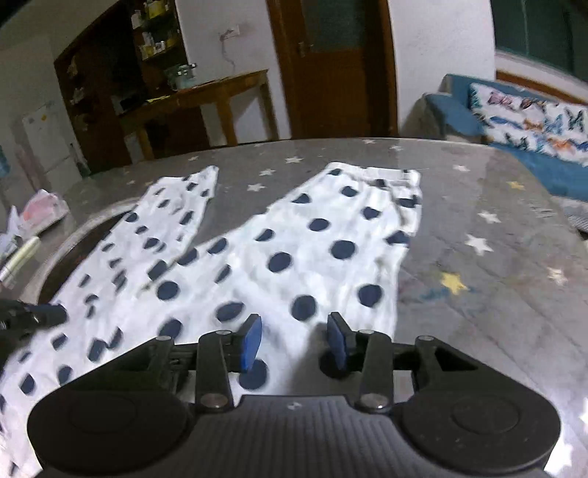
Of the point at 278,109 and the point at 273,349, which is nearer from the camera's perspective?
the point at 273,349

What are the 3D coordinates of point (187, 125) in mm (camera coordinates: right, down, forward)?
(-1027, -1227, 2318)

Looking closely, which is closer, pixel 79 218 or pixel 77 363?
pixel 77 363

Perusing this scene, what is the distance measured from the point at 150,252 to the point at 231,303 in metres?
0.135

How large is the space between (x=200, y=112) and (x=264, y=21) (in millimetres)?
1045

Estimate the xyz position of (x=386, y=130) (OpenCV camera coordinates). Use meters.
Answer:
(0.789, -1.013, 2.044)

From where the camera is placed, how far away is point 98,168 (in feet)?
9.761

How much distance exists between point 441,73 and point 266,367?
6.899 ft

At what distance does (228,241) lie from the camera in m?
0.253

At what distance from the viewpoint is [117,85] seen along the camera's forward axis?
256.4cm

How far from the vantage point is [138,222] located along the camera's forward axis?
12.63 inches

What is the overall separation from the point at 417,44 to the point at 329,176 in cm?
186.0

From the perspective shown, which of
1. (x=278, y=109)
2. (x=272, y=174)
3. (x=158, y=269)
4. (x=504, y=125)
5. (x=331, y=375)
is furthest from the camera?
(x=278, y=109)

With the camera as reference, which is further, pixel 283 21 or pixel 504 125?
pixel 283 21

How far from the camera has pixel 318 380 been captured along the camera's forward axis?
128 millimetres

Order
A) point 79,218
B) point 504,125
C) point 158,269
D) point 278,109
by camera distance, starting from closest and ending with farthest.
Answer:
point 158,269 → point 79,218 → point 504,125 → point 278,109

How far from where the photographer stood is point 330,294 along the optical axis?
18.8 centimetres

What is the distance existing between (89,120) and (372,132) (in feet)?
11.441

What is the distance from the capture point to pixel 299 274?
0.678ft

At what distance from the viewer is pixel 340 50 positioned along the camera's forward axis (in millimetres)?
1715

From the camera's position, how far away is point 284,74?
5.926 ft

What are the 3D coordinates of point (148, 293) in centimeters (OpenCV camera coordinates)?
(-12.7, 3.7, 21.4)

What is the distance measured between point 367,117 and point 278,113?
743 mm
